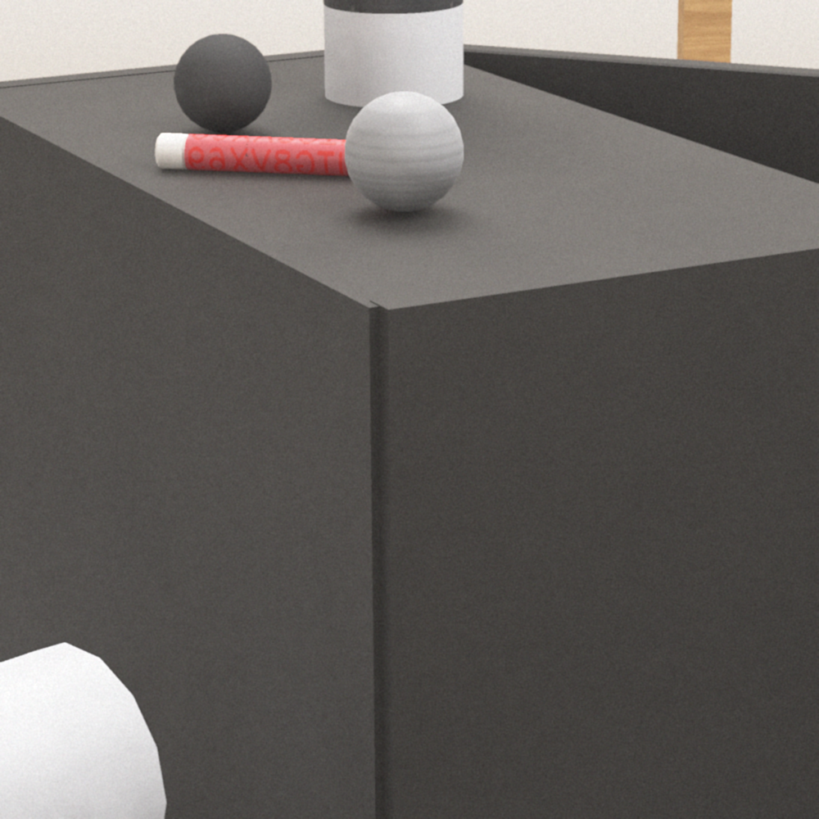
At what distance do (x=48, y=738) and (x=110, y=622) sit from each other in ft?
0.89

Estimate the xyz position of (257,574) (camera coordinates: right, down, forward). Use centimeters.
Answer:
(-5.4, 5.9, 102.2)

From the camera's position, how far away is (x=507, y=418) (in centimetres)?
93.4

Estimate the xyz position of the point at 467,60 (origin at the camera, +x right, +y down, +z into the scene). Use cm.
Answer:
(2.7, -16.4, 134.6)

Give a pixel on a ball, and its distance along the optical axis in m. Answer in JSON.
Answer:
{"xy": [222, 83], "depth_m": 1.144}

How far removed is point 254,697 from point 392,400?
6.92 inches

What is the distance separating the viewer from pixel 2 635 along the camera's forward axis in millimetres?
1305

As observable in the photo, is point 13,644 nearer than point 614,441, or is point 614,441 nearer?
point 614,441

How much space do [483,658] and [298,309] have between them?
13.2 cm

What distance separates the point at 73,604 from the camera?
120.9cm

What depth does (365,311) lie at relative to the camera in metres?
0.91

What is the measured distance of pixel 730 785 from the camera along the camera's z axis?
1.02 metres

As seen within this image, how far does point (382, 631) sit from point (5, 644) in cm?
40.3

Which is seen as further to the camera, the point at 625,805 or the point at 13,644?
the point at 13,644

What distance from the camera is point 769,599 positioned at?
1.00 m

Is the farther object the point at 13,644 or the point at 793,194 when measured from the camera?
the point at 13,644

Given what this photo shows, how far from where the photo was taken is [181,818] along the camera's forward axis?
1129 mm

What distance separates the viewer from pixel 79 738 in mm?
907
